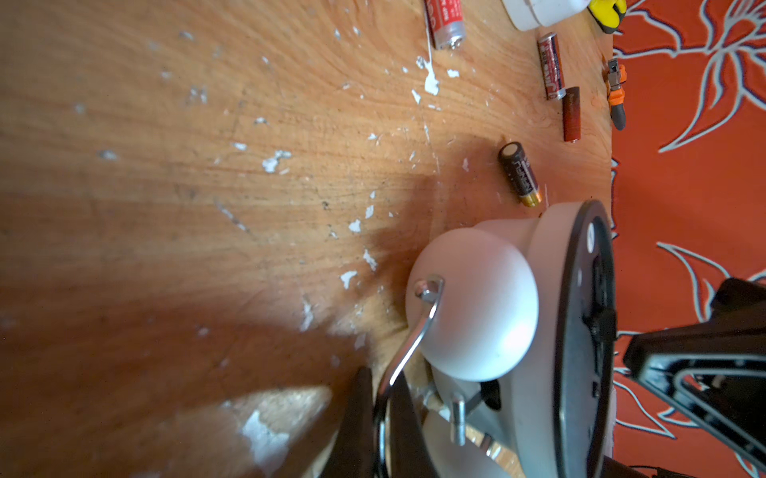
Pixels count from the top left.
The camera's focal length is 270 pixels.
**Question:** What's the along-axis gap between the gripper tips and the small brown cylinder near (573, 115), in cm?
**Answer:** Along the tool axis, the small brown cylinder near (573, 115) sits beyond the tool tip by 22.4 centimeters.

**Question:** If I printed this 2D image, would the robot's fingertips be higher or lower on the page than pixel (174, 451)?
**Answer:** In the 2D image, the robot's fingertips appear higher than pixel (174, 451).

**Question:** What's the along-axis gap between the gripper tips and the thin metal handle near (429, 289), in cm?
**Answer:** Along the tool axis, the thin metal handle near (429, 289) sits beyond the tool tip by 1.0 centimeters.

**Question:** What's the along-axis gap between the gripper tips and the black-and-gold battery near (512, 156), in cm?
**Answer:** Along the tool axis, the black-and-gold battery near (512, 156) sits beyond the tool tip by 10.4 centimeters.

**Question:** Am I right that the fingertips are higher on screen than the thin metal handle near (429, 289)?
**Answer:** No.

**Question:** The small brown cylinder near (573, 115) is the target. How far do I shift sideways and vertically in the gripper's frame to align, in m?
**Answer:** To center the small brown cylinder near (573, 115) on the tool axis, the gripper moves 0.184 meters to the right and 0.064 meters up.

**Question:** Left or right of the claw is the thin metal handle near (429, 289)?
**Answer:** To reach the thin metal handle near (429, 289), the hand has to go right.

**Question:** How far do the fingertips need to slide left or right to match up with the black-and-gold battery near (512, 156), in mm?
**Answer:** The left-right offset of the black-and-gold battery near (512, 156) with respect to the end effector is 76 millimeters to the right.

